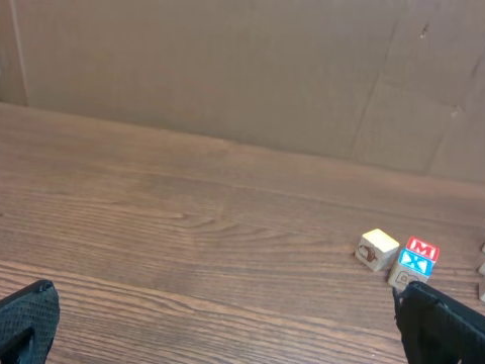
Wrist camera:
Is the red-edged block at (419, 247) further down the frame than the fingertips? no
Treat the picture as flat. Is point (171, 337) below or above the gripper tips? below
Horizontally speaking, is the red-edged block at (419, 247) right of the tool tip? yes
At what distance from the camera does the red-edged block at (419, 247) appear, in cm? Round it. 35cm
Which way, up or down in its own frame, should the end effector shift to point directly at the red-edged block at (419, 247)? down
